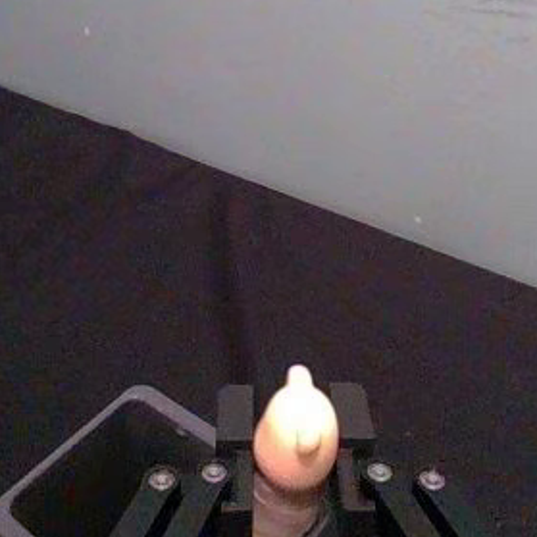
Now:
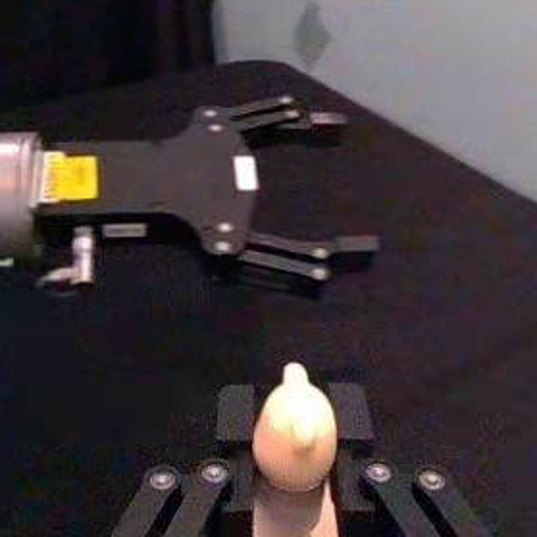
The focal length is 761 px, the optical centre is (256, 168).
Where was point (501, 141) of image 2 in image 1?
[46, 69]
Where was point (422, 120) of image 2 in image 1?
out of view
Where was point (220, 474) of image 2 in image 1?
on the gripper
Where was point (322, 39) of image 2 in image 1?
out of view
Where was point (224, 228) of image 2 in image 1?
out of view
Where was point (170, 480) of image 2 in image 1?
on the gripper
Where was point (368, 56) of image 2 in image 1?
out of view
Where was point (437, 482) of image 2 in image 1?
on the gripper
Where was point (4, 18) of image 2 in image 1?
out of view
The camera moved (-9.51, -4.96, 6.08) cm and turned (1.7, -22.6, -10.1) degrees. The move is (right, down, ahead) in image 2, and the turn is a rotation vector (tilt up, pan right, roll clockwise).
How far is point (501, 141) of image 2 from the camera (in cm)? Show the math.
In image 1: (46, 69)
Lens distortion: small
Without the rotation = (46, 69) rotated by (-1.7, 22.6, 10.1) degrees = (368, 86)
Parallax in x = 368 - 501 = -133 px
Pixels from centre = 368 - 256 = 112 px
Depth = (focal length * move right - pixels from centre * move ahead) / parallax = (761 * (-9.51) - 112 * 6.08) / (-133) = (-7237.11 - 680.96) / (-133) = -7918.07 / (-133) = 59.5 cm
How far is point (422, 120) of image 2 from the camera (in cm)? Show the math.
In image 1: out of view, so can't triangulate
Estimated depth ≈ 66.5 cm
